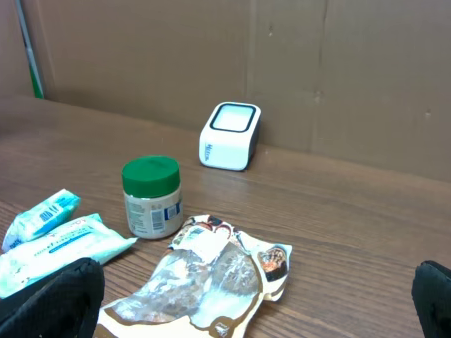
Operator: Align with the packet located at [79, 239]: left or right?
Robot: My answer: left.
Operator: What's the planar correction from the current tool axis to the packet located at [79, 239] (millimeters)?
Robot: It's 194 millimetres left and 152 millimetres down.
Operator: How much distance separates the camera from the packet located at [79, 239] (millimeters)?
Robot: 344 millimetres from the camera.
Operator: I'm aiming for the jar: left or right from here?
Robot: Going by the photo, left.
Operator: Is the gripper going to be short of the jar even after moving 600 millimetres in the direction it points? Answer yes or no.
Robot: no
